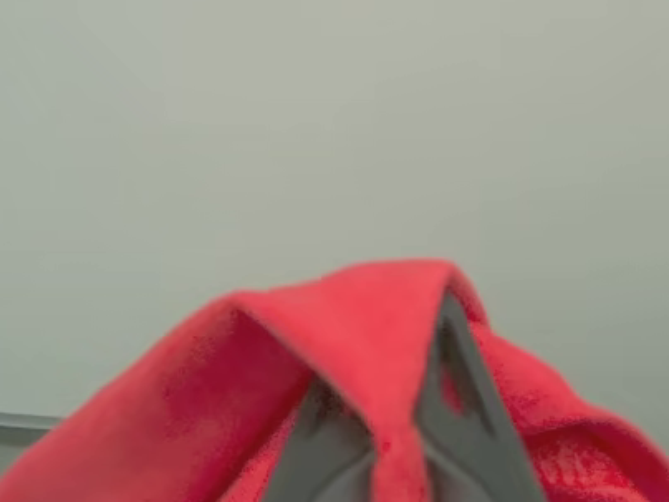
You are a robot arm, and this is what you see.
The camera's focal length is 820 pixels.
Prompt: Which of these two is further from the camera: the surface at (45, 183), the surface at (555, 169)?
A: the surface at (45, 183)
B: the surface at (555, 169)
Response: A: the surface at (45, 183)

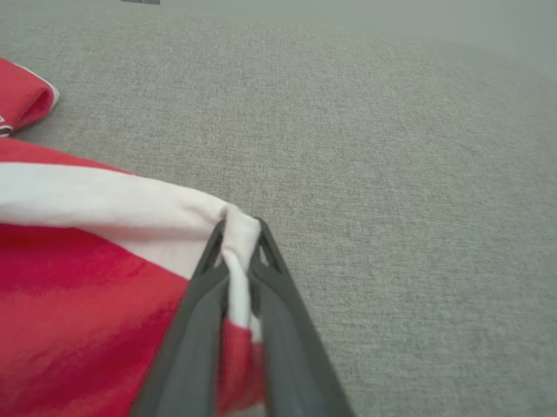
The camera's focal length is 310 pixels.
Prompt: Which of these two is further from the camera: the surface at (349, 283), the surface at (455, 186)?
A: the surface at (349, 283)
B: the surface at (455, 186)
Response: B: the surface at (455, 186)

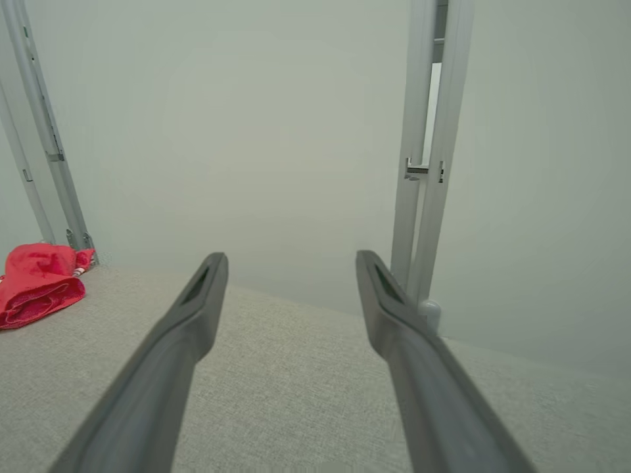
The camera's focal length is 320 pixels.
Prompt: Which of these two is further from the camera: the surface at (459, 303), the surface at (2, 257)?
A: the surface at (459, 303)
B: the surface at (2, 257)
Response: B: the surface at (2, 257)

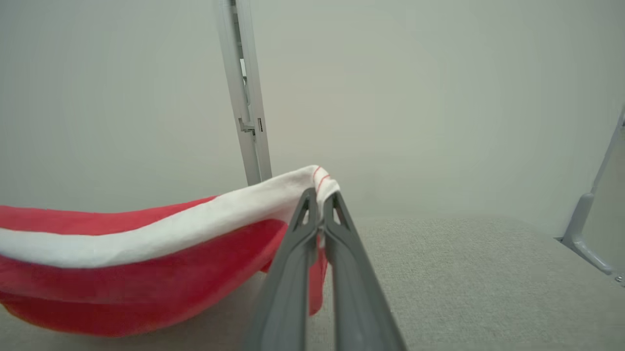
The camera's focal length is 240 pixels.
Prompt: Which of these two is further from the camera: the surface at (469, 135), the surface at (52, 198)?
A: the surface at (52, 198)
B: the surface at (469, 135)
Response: A: the surface at (52, 198)

